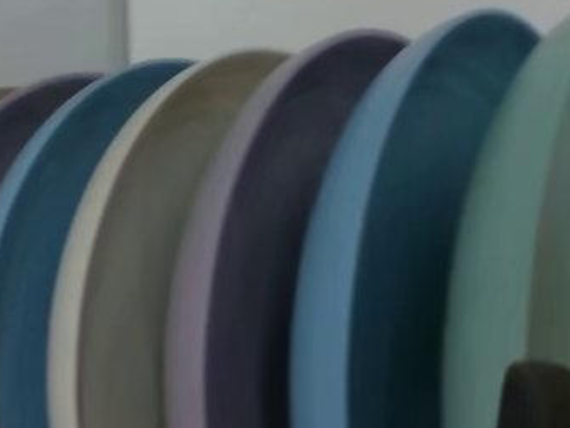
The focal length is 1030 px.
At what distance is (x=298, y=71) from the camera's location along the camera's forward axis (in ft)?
0.959

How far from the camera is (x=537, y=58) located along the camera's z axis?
26.1cm

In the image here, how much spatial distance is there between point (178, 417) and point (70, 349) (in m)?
0.035

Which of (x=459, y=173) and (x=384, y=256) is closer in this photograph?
(x=384, y=256)

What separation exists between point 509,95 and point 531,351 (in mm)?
68

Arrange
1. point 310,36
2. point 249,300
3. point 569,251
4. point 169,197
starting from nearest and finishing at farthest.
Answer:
point 569,251 < point 249,300 < point 169,197 < point 310,36

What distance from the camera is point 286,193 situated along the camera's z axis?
27.8cm

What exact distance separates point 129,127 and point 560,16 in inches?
7.81

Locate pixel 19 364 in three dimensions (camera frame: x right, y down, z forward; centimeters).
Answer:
(-7.3, 4.2, 28.3)

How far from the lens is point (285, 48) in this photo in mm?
466

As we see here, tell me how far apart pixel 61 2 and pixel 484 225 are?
0.998 ft

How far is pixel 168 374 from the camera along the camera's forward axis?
25.9cm

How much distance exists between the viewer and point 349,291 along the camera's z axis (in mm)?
234

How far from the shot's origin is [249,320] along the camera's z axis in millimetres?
259

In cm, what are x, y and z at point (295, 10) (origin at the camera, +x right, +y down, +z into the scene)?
(0.4, -9.1, 46.4)

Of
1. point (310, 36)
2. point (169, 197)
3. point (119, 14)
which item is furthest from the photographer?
point (119, 14)

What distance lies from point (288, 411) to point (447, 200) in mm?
67

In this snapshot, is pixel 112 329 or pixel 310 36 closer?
pixel 112 329

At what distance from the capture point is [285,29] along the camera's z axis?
0.466m

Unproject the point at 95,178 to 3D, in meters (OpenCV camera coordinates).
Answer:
(-0.053, -0.010, 0.286)

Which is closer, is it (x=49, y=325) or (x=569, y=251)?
(x=569, y=251)

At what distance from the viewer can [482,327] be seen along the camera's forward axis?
22.6 centimetres

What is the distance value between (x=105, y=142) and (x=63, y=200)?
0.081 ft
